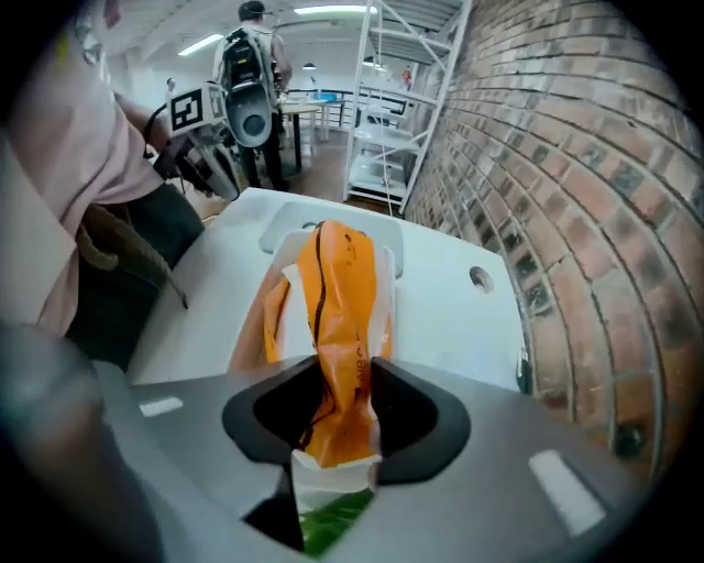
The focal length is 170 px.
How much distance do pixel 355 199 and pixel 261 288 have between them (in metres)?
1.435

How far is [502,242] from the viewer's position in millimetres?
301

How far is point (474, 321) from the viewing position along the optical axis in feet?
0.682

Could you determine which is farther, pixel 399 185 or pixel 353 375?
pixel 399 185

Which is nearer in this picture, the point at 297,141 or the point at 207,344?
the point at 207,344

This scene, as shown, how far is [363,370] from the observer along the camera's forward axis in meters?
0.095

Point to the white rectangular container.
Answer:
[388,252]

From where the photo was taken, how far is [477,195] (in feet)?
1.348

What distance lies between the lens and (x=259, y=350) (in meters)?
0.145

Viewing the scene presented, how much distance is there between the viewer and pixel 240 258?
0.734 ft

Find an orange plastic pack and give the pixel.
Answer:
(333, 309)

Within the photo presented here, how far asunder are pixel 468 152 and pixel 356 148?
1.637 m

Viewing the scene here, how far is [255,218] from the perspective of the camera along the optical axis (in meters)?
0.269

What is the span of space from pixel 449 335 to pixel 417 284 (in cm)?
8.4

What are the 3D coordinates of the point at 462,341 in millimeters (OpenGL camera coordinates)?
(148, -86, -191)

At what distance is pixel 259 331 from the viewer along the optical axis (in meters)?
0.142

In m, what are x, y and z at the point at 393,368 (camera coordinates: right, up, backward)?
(0.022, -0.049, -0.081)

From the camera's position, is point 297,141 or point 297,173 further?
point 297,173

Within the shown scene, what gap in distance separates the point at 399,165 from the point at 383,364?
1999 millimetres
